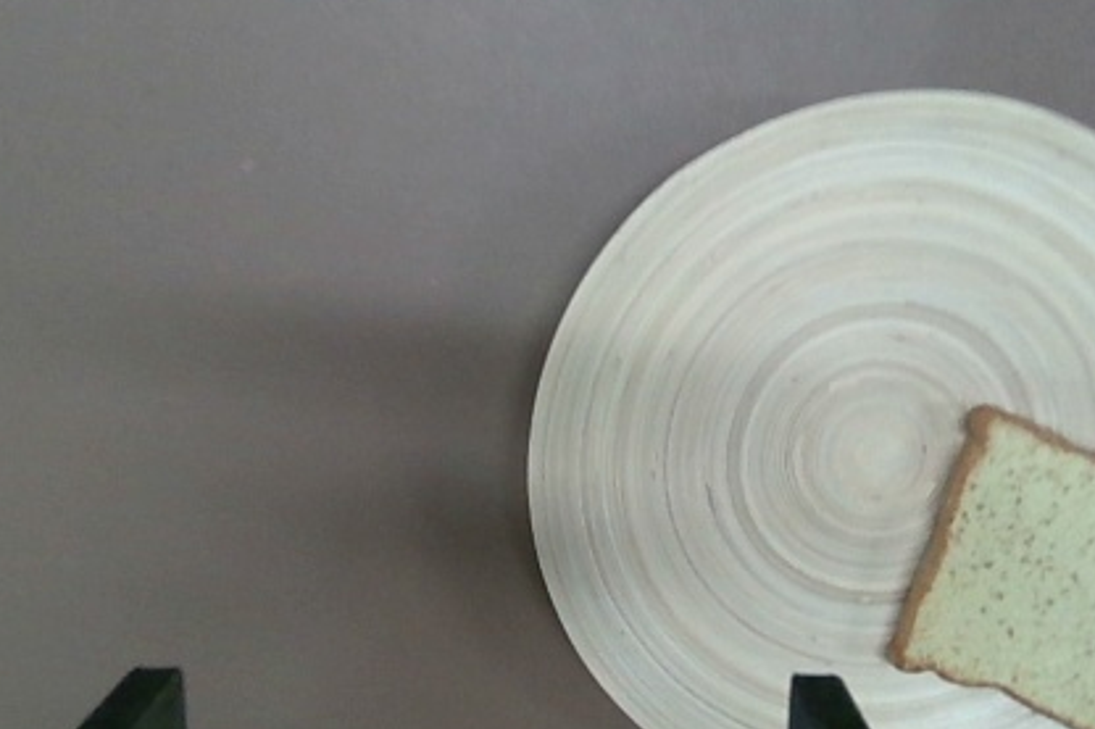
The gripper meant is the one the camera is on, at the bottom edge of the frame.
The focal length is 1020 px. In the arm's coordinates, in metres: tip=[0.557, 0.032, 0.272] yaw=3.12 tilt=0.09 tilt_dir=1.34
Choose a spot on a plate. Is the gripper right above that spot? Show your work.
Plate: pixel (896, 259)
Going straight down, the gripper lands at: (543, 343)
Offset right in the image ≈ 0.144 m
Offset up in the image ≈ 0.036 m
Image right, in the arm's axes = (cos(yaw), sin(yaw)) = (cos(3.12), sin(3.12)) = (-1.000, 0.022)
Image up, in the arm's axes = (-sin(yaw), cos(yaw)) = (-0.022, -1.000)
Move = offset right × image right + offset up × image up = 0.144 × (-1.000, 0.022) + 0.036 × (-0.022, -1.000) = (-0.145, -0.033) m
Target = tip + move = (0.557, 0.032) + (-0.145, -0.033) = (0.412, -0.001) m
Distance to move = √((-0.145)² + (-0.033)²) = 0.149 m
Lined up (within 0.02 m)? 0.149 ≥ 0.02, so no
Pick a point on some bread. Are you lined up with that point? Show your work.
Bread: pixel (1088, 585)
Going straight down, the gripper lands at: (543, 343)
Offset right in the image ≈ 0.216 m
Offset up in the image ≈ -0.091 m
Image right, in the arm's axes = (cos(yaw), sin(yaw)) = (cos(3.12), sin(3.12)) = (-1.000, 0.022)
Image up, in the arm's axes = (-sin(yaw), cos(yaw)) = (-0.022, -1.000)
Move = offset right × image right + offset up × image up = 0.216 × (-1.000, 0.022) + (-0.091) × (-0.022, -1.000) = (-0.214, 0.096) m
Target = tip + move = (0.557, 0.032) + (-0.214, 0.096) = (0.343, 0.128) m
Distance to move = √((-0.214)² + 0.096²) = 0.235 m
Lined up (within 0.02 m)? 0.235 ≥ 0.02, so no
